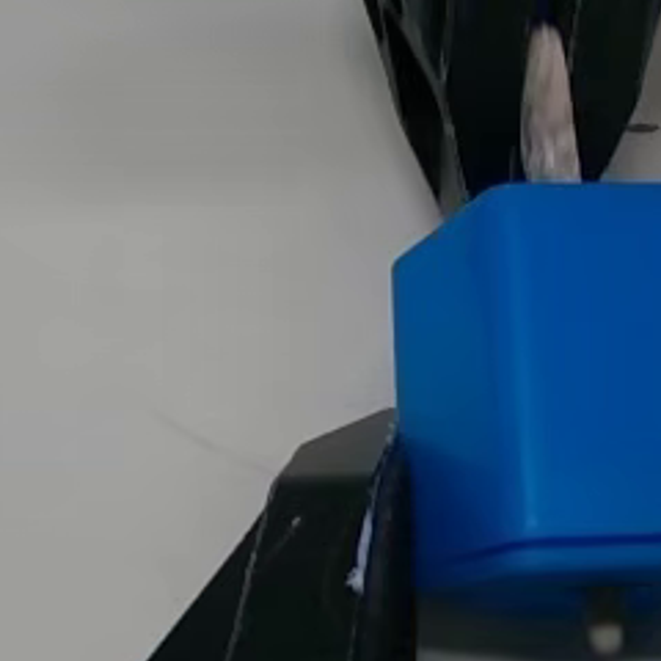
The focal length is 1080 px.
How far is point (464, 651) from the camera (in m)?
0.095
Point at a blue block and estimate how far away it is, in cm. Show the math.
Position in the image: (582, 408)
Endpoints: (566, 184), (594, 585)
Size in pixels = sqrt((594 - 566)**2 + (585 - 184)**2) = 402 px
Physical size ~ 3.1 cm
Depth = focal length * physical size / size in pixels = 1080 * 3.1 / 402 = 8.3 cm
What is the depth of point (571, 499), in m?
0.076
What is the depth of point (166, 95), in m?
0.124
